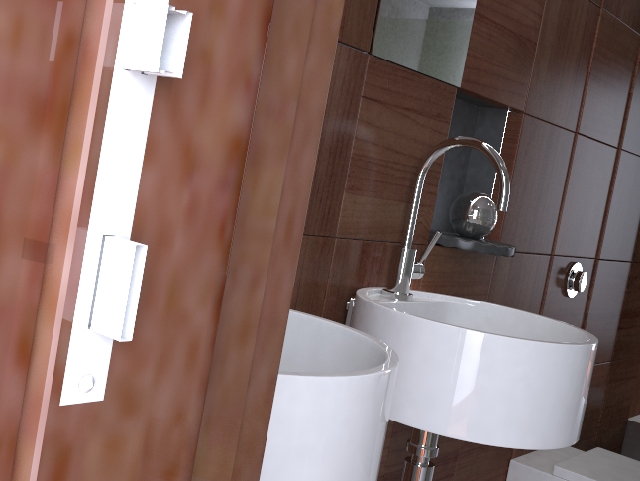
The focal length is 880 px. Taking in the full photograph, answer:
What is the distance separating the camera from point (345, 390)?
0.87 m

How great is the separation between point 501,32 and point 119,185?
172cm

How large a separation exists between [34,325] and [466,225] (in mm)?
1644

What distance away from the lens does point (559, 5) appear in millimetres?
2034

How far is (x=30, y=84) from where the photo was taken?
0.73 ft

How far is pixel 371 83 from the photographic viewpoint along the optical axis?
1.51 metres

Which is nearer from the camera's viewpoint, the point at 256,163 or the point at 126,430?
the point at 126,430

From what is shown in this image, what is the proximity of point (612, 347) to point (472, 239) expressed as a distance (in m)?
1.14

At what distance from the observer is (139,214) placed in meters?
0.25

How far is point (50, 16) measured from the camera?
0.73 feet

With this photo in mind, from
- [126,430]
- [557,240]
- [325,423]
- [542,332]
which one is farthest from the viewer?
[557,240]

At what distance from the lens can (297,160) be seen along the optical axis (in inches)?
13.6

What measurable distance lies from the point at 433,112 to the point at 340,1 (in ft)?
4.48

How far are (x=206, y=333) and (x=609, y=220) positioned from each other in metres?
2.41

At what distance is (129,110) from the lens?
24 centimetres

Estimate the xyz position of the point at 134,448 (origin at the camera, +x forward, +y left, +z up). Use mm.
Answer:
(261, 55, -62)

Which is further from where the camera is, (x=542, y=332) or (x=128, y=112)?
(x=542, y=332)

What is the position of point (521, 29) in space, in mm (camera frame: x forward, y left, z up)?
(1913, -438, 459)

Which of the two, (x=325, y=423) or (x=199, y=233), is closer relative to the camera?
(x=199, y=233)

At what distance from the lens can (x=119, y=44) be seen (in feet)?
0.75

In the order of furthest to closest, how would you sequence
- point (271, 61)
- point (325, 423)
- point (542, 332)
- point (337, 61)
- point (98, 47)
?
point (542, 332)
point (337, 61)
point (325, 423)
point (271, 61)
point (98, 47)

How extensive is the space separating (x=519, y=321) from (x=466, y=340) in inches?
15.3

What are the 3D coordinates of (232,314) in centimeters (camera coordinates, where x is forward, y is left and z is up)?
(33, 3, -3)
